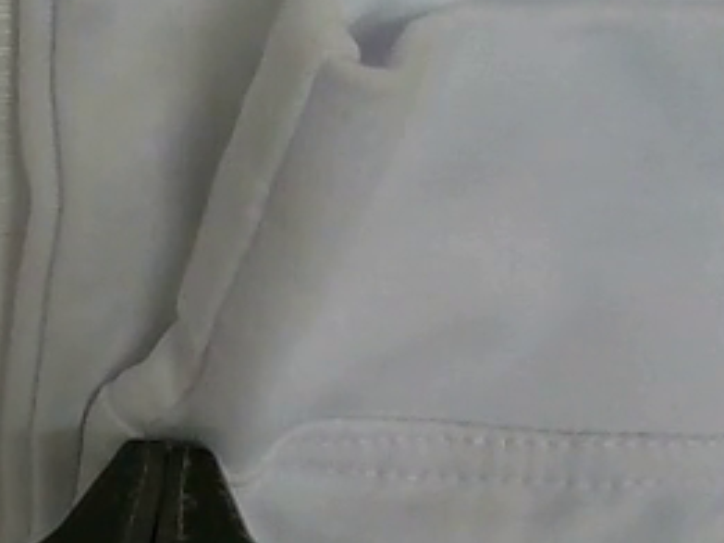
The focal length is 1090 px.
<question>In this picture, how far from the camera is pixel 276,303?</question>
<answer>approximately 146 mm</answer>
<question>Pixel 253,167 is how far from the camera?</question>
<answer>approximately 140 mm</answer>
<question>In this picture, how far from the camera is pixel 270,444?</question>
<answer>approximately 157 mm</answer>
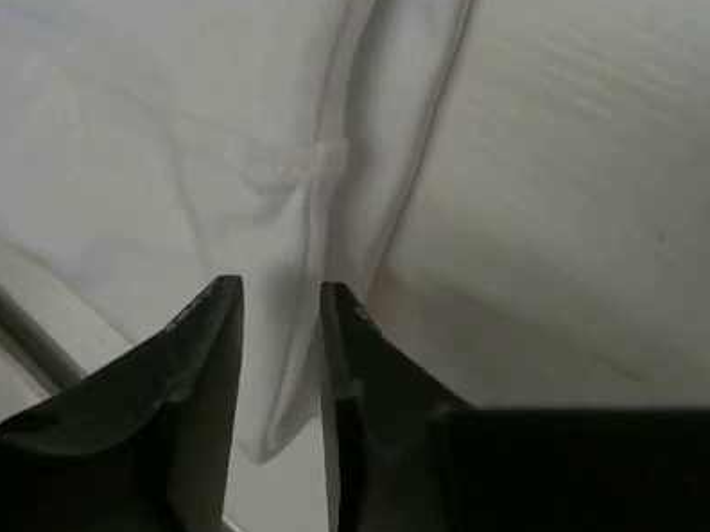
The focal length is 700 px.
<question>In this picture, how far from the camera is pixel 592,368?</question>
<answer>approximately 170 mm</answer>
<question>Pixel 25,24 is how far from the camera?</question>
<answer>approximately 249 mm</answer>
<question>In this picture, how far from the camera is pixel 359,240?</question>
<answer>approximately 189 mm</answer>
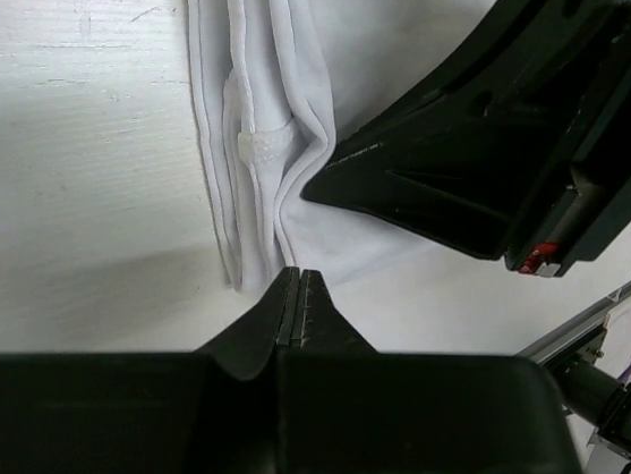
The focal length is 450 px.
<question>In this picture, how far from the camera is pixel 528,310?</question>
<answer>approximately 432 mm</answer>
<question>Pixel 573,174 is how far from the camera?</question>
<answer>approximately 144 mm</answer>
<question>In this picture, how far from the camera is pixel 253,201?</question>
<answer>approximately 193 mm</answer>
